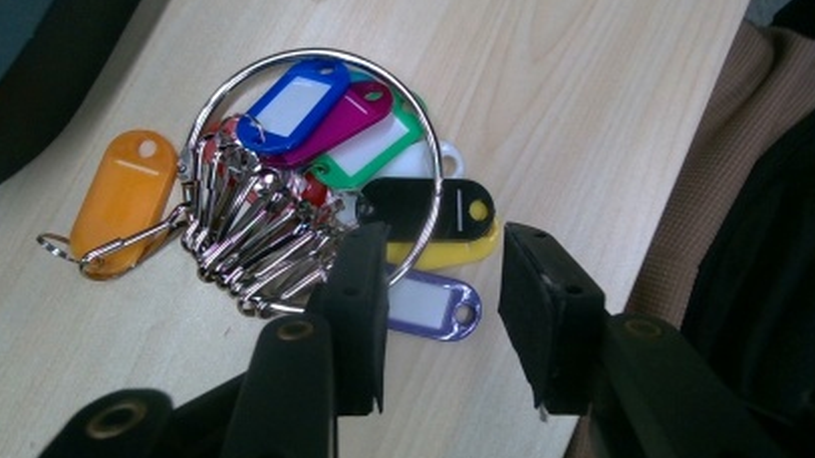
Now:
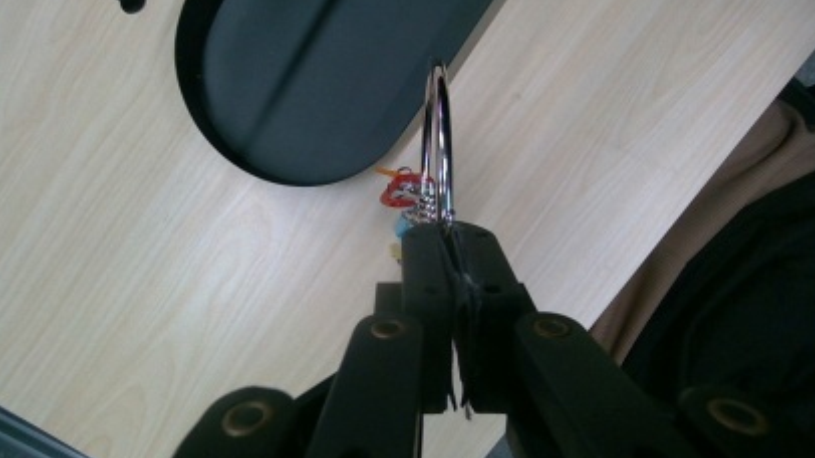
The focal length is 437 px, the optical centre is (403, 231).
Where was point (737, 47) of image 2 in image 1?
out of view
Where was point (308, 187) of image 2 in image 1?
out of view
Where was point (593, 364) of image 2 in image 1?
on the gripper
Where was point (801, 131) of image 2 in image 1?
[798, 42]
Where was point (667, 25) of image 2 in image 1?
out of view
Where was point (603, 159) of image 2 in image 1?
[514, 92]
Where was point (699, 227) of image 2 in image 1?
[702, 207]
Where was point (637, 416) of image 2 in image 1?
on the gripper
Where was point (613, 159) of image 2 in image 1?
[533, 89]
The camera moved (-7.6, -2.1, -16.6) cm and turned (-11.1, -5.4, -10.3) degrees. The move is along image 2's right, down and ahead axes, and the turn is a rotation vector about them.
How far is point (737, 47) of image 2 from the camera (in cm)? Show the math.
Match in image 1: out of view, so can't triangulate
Depth: about 30.4 cm
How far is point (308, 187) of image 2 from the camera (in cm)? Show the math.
Match in image 1: out of view, so can't triangulate
Depth: about 30.7 cm
